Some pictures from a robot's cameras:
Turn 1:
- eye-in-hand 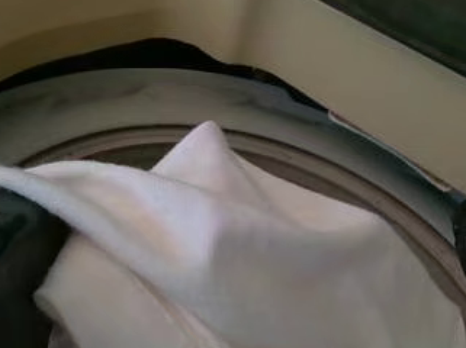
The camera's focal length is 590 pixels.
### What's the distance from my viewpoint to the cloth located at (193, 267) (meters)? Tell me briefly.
The cloth located at (193, 267) sits about 0.082m away.

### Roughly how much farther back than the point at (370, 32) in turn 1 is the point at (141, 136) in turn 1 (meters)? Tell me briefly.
0.076m more distance.

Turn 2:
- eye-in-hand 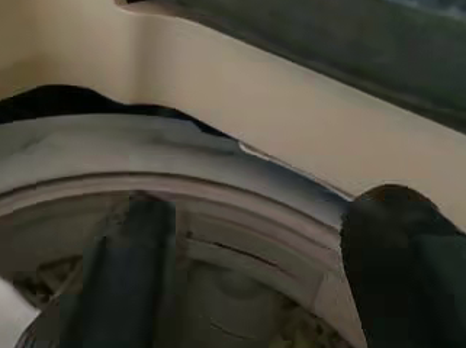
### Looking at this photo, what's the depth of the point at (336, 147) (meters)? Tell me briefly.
Its depth is about 0.353m.

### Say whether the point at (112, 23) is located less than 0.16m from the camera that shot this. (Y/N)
N

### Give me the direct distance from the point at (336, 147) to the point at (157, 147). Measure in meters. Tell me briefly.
About 0.158m apart.

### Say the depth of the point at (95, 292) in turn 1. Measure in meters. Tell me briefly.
Depth: 0.082m.

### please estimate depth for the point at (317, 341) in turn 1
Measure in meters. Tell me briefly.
The point at (317, 341) in turn 1 sits about 0.096m away.

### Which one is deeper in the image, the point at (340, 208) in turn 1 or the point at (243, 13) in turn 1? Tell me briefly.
It's the point at (243, 13) in turn 1.

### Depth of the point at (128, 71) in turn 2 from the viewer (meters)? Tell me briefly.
Maybe 0.393m.

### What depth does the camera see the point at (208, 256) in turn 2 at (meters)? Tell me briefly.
Approximately 0.488m.

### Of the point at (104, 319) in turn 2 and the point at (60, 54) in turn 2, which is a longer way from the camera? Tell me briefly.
The point at (60, 54) in turn 2 sits farther back.

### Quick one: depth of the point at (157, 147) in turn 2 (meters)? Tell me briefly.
Roughly 0.455m from the viewpoint.

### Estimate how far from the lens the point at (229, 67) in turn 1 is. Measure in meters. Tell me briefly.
The camera is 0.498m from the point at (229, 67) in turn 1.

